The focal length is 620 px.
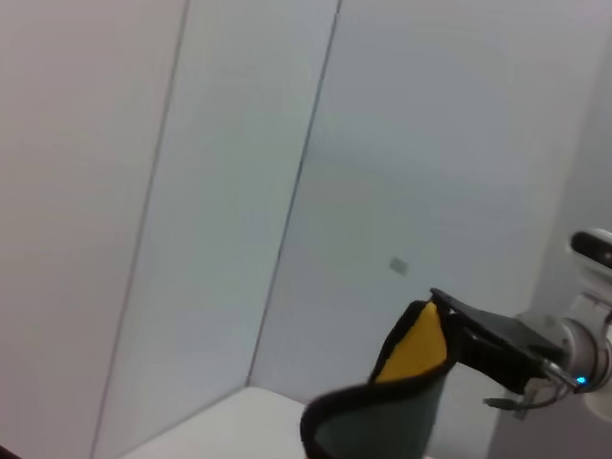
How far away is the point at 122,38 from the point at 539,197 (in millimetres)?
614

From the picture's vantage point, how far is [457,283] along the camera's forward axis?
0.93 meters

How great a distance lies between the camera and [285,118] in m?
0.87

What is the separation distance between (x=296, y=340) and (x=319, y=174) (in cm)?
26.4

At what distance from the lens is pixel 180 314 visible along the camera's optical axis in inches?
29.95

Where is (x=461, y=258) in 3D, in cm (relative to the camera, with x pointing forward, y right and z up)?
(92.6, 22.8, -4.3)

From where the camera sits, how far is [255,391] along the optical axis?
1003 mm

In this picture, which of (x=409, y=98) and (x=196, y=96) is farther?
(x=409, y=98)

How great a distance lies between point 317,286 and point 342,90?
0.991ft

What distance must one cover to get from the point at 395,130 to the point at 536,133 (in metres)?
0.20

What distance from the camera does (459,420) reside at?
941 millimetres

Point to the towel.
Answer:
(386, 424)

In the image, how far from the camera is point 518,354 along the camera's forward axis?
45.5cm

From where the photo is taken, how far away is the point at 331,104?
0.94 m

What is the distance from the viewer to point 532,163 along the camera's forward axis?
89.7cm

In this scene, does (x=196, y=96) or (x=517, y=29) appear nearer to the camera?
(x=196, y=96)

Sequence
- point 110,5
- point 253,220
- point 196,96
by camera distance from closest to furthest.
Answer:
point 110,5
point 196,96
point 253,220

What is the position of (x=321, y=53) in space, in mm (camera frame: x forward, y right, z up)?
(910, 22, 256)
